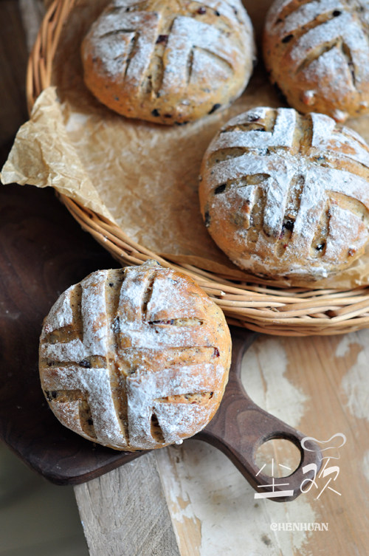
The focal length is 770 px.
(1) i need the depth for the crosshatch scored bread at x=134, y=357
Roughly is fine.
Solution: 47 centimetres.
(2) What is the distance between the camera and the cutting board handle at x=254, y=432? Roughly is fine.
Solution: 51 centimetres.
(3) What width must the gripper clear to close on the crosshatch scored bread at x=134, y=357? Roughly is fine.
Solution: 12 centimetres.
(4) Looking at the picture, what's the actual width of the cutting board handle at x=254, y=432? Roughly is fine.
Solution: 5 centimetres.
